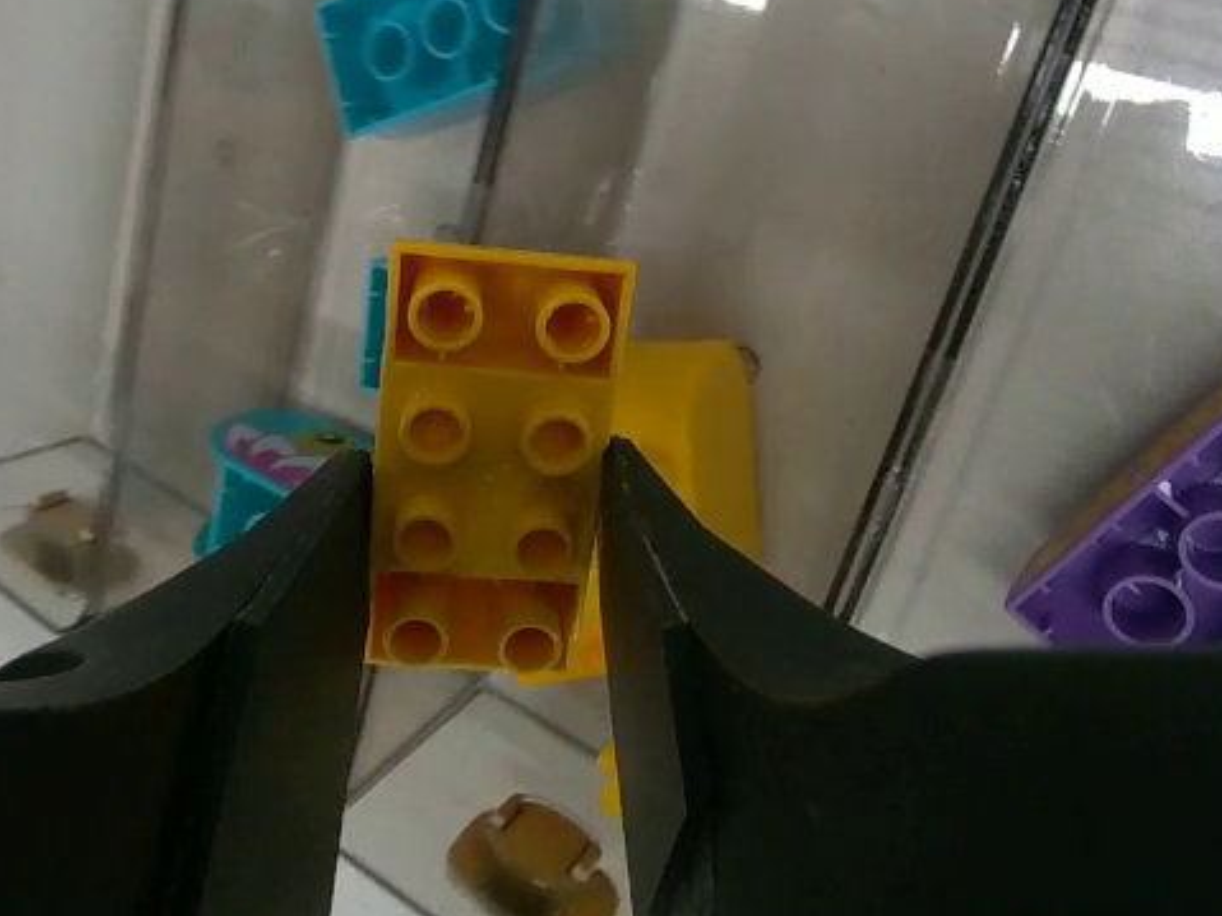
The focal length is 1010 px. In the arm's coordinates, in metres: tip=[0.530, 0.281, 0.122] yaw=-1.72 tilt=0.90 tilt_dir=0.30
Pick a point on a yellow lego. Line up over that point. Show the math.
Yellow lego: pixel (503, 353)
Where the gripper would land: (487, 464)
Offset right in the picture ≈ 0.009 m
Offset up in the picture ≈ 0.018 m
Picture right, in the arm's axes = (cos(yaw), sin(yaw)) = (cos(-1.72), sin(-1.72)) = (-0.149, -0.989)
Picture up, in the arm's axes = (-sin(yaw), cos(yaw)) = (0.989, -0.149)
Move = offset right · picture right + offset up · picture up = 0.009 · (-0.149, -0.989) + 0.018 · (0.989, -0.149) = (0.016, -0.012) m
Goal = tip + move = (0.530, 0.281) + (0.016, -0.012) = (0.546, 0.269) m
Length of the move = √(0.016² + (-0.012)²) = 0.02000 m
Lined up before the move (within 0.02 m)? 0.02000 ≥ 0.02, so no
